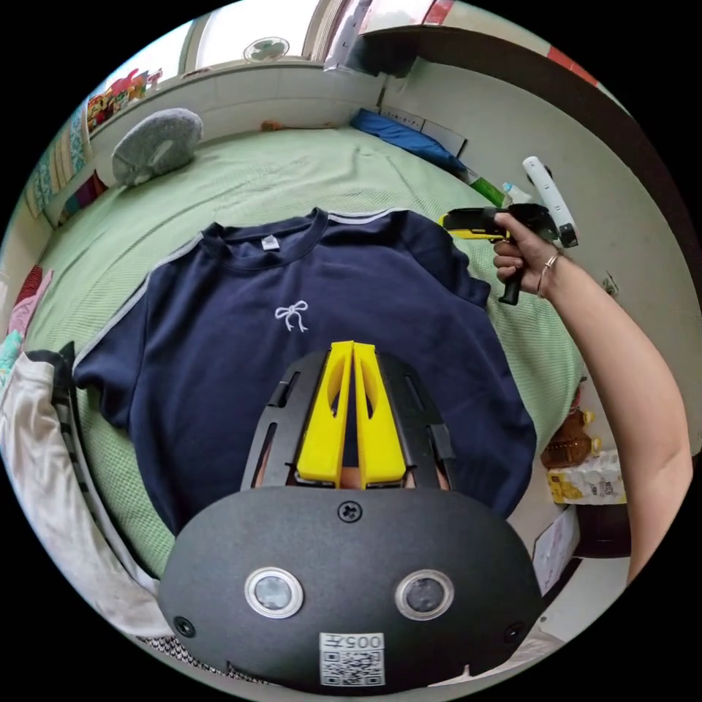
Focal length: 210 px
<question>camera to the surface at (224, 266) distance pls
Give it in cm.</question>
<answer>22.0</answer>
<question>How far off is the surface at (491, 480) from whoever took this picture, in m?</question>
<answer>0.188</answer>
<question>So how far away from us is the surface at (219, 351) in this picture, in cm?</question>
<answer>19.0</answer>
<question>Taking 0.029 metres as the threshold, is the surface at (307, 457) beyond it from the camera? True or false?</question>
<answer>True</answer>
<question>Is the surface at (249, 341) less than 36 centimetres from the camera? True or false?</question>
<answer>True</answer>
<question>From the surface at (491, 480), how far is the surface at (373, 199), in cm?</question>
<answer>50.8</answer>
